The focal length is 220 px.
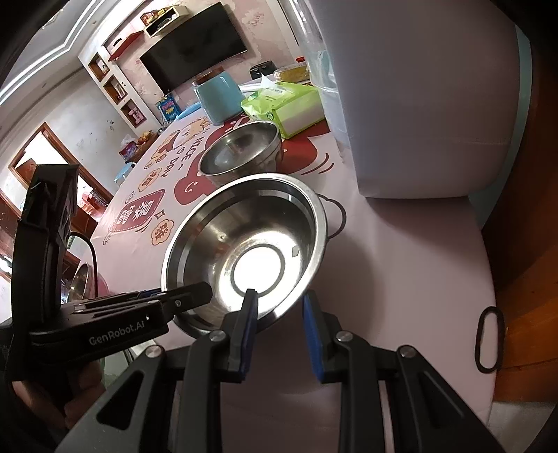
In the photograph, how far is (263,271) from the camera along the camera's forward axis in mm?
186

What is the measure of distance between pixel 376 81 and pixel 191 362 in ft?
0.510

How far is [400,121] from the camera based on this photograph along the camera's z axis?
0.330 feet

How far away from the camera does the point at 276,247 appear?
19.3cm

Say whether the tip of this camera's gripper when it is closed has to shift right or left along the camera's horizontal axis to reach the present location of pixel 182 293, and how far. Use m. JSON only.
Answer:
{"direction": "left", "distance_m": 0.072}

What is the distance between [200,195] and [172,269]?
16.8 centimetres

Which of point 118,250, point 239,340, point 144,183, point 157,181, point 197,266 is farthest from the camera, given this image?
point 144,183

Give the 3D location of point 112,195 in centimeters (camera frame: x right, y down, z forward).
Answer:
(-283.1, -75.3, 272.3)

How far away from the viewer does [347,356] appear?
6.9 centimetres

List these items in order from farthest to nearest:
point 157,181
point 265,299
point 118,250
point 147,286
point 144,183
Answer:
point 144,183, point 157,181, point 118,250, point 147,286, point 265,299

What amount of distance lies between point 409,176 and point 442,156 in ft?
0.110

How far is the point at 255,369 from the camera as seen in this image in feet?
0.492

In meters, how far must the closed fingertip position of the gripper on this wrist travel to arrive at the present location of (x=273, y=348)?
0.057

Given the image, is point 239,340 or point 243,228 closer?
point 239,340

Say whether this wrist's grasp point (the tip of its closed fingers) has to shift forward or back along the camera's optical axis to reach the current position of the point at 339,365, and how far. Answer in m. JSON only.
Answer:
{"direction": "back", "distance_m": 0.062}

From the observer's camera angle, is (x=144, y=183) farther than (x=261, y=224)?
Yes

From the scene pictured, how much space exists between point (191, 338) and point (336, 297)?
145mm

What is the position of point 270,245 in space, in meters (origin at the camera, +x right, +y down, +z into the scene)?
(-0.009, 0.005, 0.196)

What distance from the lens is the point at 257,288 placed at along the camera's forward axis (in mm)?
180

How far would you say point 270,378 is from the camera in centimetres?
14.2

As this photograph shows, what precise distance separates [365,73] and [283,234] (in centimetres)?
14.7

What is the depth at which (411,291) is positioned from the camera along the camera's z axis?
0.455ft

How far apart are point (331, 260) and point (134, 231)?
1.234 ft

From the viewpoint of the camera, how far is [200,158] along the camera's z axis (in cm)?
39.6

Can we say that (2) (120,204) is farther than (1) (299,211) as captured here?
Yes

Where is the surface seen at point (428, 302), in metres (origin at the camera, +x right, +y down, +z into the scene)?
(0.113, 0.048, 0.128)

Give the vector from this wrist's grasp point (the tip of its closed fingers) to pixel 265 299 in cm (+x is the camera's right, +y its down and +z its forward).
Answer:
(-1.3, 1.2, 3.9)
